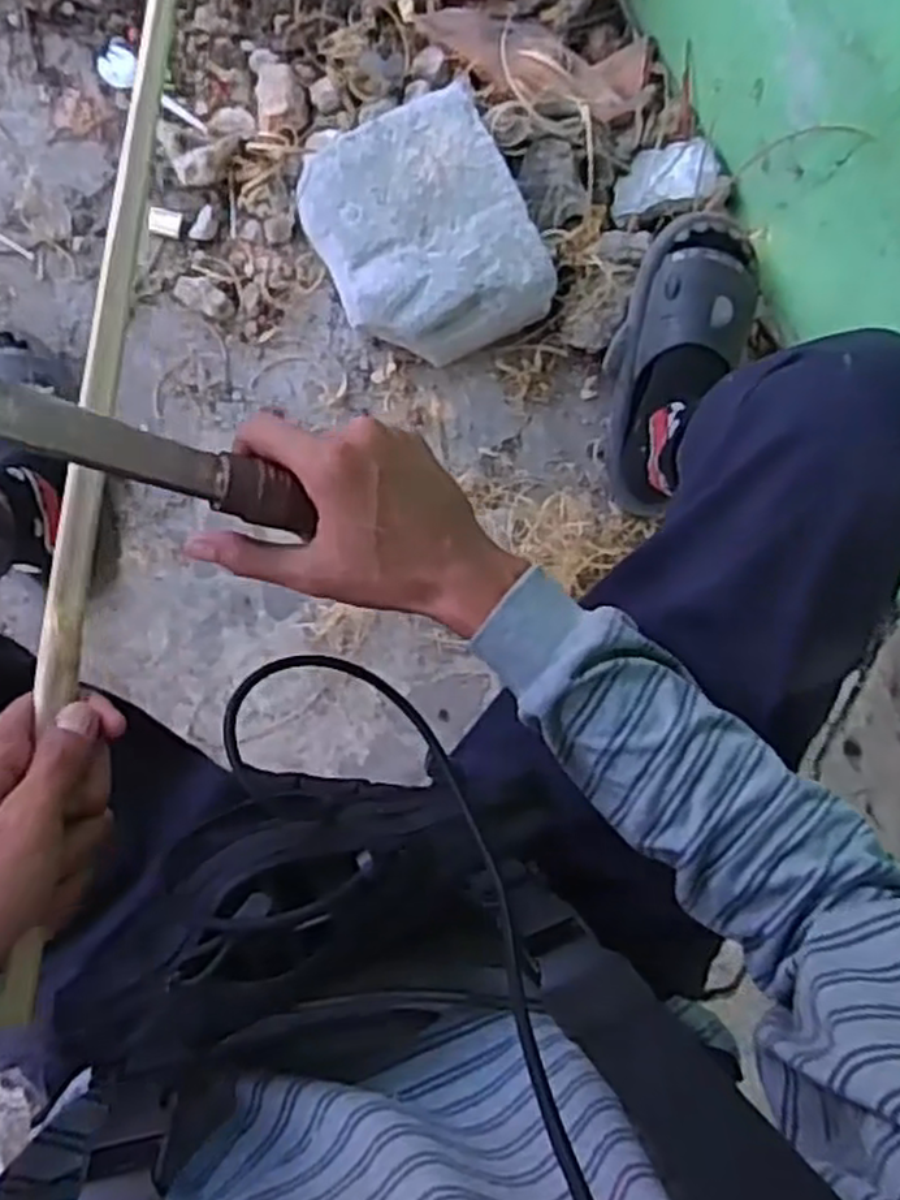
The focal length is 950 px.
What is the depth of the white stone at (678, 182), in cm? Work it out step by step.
Edges: (610, 206), (731, 179)
Real size ≈ 12.7 cm
Size in pixels = sqrt((731 - 610)^2 + (206 - 179)^2) = 124 px
Distance from the camera = focal length * real size / size in pixels = 950 * 12.7 / 124 = 97.3 cm
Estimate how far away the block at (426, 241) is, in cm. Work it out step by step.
Edges: (367, 120), (481, 349)
Real size ≈ 25.9 cm
Size in pixels = sqrt((481 - 367)^2 + (349 - 120)^2) = 256 px
Distance from the camera = focal length * real size / size in pixels = 950 * 25.9 / 256 = 96.1 cm
